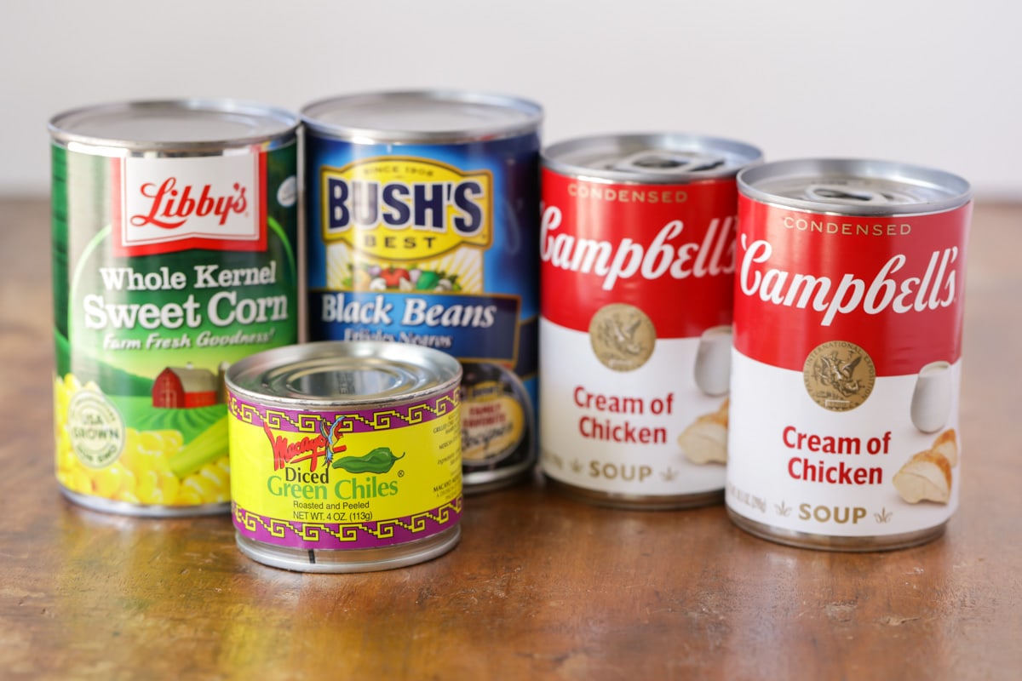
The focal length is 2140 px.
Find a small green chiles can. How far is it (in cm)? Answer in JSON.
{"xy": [347, 455], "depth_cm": 60.4}
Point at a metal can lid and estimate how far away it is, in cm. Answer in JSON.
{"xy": [174, 126], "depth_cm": 66.8}
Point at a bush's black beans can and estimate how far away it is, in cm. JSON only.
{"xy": [434, 248], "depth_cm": 66.0}
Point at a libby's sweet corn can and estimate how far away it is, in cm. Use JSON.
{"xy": [165, 290], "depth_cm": 64.0}
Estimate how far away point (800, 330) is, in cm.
61.6
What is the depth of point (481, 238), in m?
0.663
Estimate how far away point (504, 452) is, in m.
0.687
